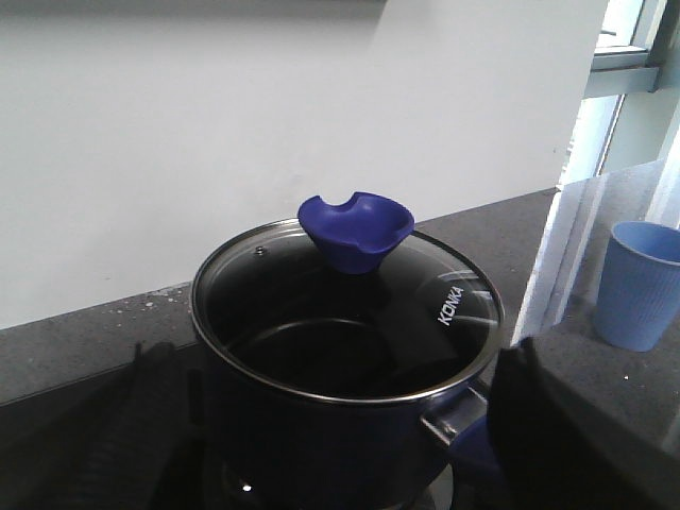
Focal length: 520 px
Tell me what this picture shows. It shows a lidded dark cooking pot on a speckled countertop against a white wall, with a blue cup to the right and dark, blurry gripper parts in the foreground.
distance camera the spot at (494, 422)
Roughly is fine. Approximately 3in
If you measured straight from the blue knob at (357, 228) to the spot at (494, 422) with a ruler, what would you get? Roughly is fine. Approximately 8in
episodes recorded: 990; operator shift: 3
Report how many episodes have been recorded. 990 episodes
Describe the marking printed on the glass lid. The lid has the word "KONKA" printed on it in white capital letters.
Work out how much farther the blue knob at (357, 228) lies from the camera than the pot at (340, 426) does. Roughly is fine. Approximately 2in
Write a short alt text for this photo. A dark pot with a glass lid sits on a dark speckled counter near a light blue cup.
